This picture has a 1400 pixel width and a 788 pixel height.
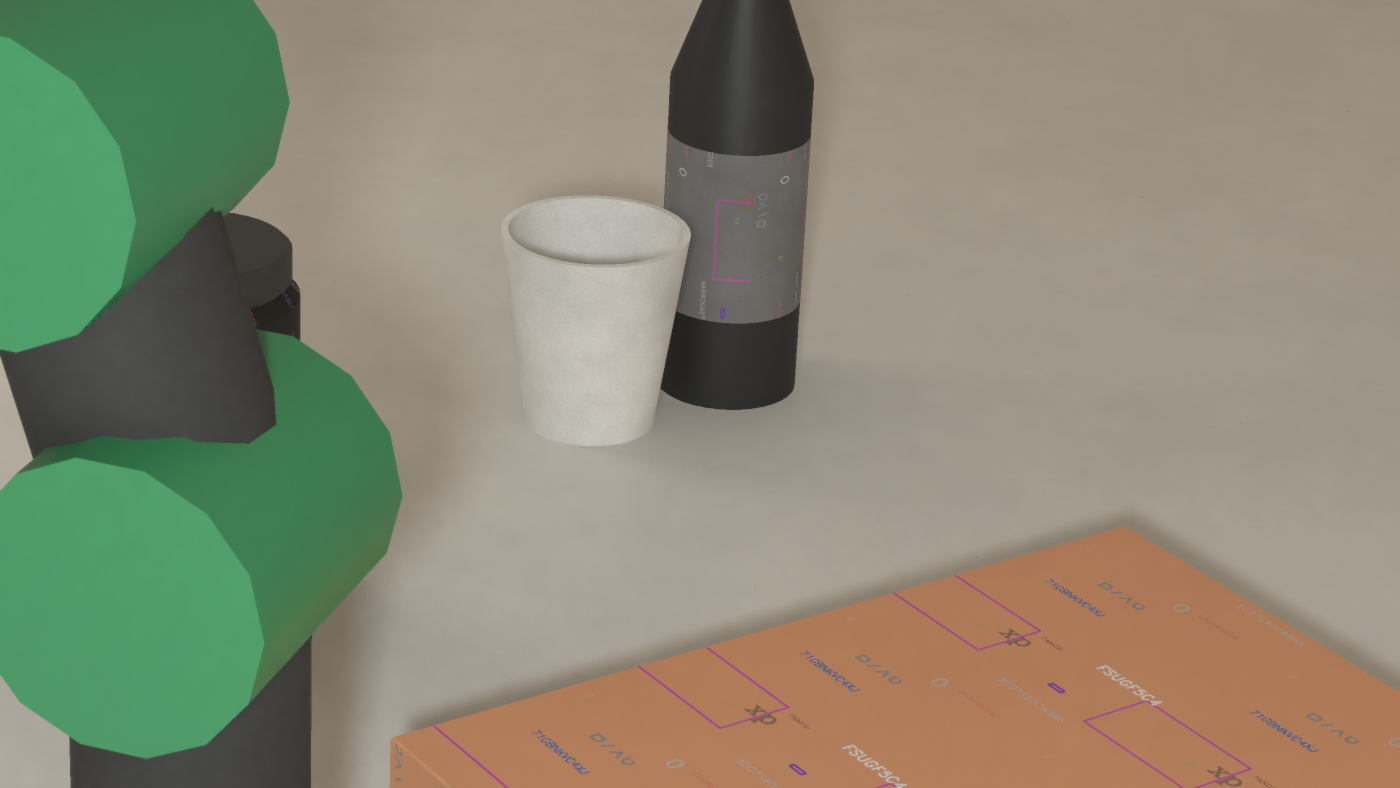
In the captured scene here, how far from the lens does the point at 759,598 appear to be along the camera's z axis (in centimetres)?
141.6

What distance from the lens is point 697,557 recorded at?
1445 mm

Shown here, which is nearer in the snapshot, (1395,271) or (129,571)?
(129,571)

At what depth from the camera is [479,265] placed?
66.92 inches

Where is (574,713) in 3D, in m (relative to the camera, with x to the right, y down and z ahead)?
(-0.041, 0.104, 1.213)

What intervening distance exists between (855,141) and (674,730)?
0.710 metres

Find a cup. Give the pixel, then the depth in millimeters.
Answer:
(592,312), 1496 millimeters

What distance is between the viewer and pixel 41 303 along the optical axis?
938 mm

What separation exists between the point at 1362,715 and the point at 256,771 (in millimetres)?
410

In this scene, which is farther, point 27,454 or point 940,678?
point 27,454

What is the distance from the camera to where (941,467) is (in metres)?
1.529

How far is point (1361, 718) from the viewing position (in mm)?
1235

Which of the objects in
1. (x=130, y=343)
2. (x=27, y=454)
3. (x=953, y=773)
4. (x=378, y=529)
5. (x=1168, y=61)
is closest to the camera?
(x=130, y=343)

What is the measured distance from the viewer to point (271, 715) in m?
1.007

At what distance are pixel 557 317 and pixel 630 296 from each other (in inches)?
1.23

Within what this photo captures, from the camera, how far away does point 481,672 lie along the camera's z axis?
1353 millimetres

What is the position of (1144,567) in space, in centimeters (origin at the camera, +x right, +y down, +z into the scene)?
(15.9, 6.2, 132.8)

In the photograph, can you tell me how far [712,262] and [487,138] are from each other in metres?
0.333
